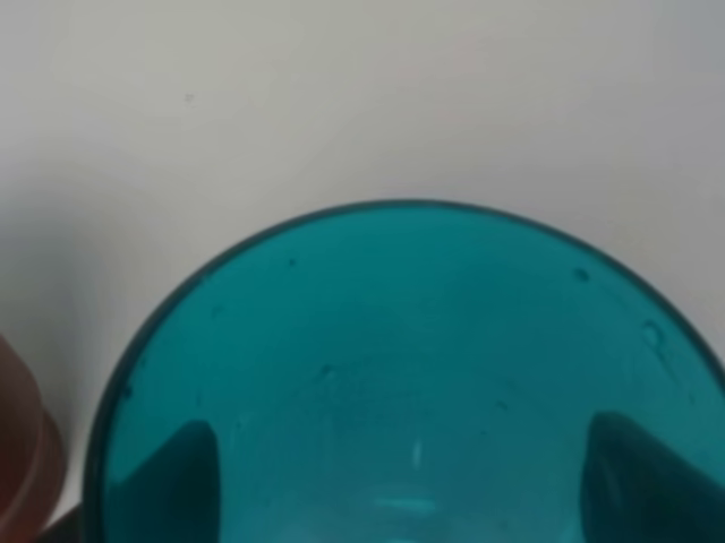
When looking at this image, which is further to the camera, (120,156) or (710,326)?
(120,156)

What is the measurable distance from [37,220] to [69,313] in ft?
0.166

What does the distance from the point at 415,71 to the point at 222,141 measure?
0.093 m

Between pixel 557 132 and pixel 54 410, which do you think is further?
pixel 557 132

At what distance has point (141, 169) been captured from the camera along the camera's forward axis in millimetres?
281

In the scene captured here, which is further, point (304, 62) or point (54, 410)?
point (304, 62)

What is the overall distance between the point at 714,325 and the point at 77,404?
0.200 m

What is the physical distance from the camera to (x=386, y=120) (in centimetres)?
29.3

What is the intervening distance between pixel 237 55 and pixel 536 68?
0.454 feet

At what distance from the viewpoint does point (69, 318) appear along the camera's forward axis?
0.235 metres

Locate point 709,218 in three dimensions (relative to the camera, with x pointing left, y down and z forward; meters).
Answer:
(-0.124, -0.017, 0.248)

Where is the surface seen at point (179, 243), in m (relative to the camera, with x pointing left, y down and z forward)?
(0.067, -0.009, 0.254)

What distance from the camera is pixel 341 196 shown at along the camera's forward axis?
10.46 inches

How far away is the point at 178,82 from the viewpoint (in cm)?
31.7

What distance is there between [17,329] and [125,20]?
0.186m

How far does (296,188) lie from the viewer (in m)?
0.270

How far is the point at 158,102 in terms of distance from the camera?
30.8 cm

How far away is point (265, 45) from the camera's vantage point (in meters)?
0.332

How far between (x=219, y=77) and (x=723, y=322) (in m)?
0.230

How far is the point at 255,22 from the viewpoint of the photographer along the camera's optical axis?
34.5cm

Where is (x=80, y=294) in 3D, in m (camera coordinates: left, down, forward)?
(0.098, 0.009, 0.242)
